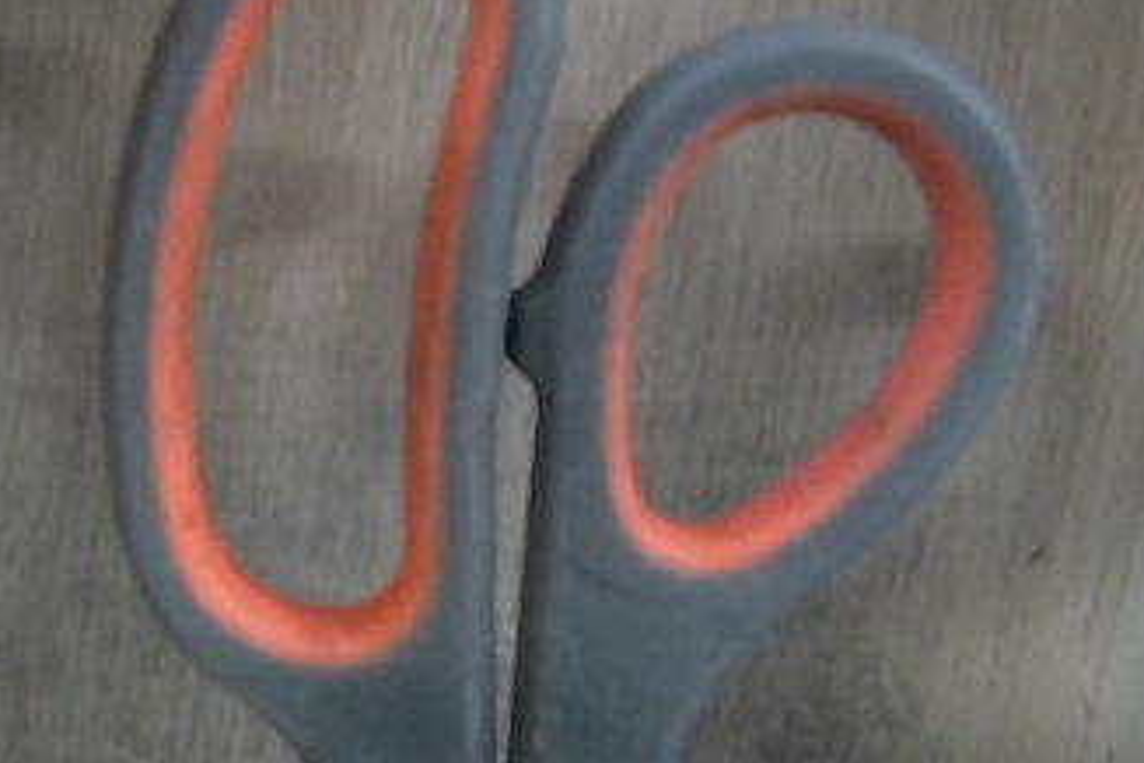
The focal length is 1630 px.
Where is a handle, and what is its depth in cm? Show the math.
Pixel: (379, 680)
Opposite edges: (108, 422), (492, 452)
Size in the image = √((492 − 108)² + (452 − 422)²) = 385 px
True size ≈ 3.3 cm
Depth = focal length × true size ÷ size in the image = 1630 × 3.3 ÷ 385 = 14.0 cm
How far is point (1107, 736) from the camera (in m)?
0.196
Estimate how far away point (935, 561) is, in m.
0.197
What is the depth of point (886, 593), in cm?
19.7
